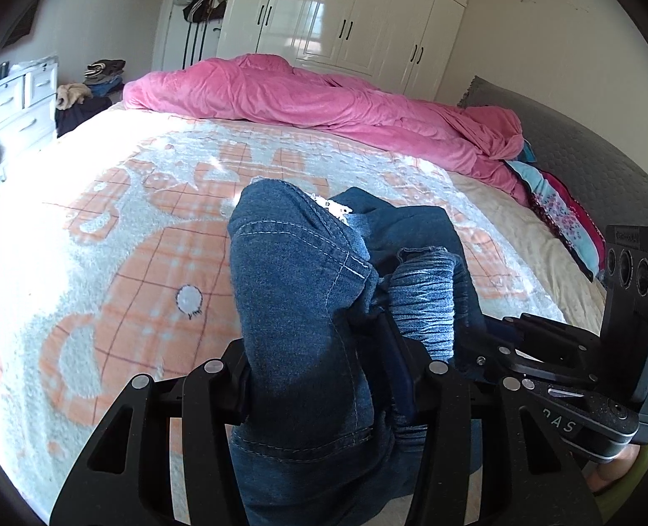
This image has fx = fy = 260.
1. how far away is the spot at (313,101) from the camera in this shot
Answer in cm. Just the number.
64.1
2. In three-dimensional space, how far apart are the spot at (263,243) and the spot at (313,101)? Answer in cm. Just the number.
70.1
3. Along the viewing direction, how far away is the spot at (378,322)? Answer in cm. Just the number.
11.1
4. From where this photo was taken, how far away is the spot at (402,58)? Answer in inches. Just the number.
75.4
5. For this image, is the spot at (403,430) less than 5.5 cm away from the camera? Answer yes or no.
No
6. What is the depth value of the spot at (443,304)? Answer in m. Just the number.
0.116
